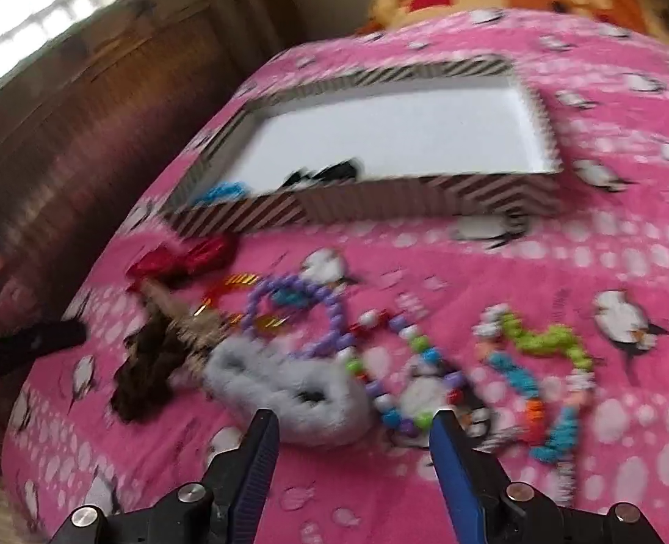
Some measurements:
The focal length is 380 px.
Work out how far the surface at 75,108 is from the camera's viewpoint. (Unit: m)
0.443 m

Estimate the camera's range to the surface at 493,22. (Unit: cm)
42.3 cm

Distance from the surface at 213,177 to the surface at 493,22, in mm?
442 mm

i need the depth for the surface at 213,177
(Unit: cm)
39.4 cm

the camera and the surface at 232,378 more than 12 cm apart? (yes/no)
yes

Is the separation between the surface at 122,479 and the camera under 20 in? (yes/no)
yes

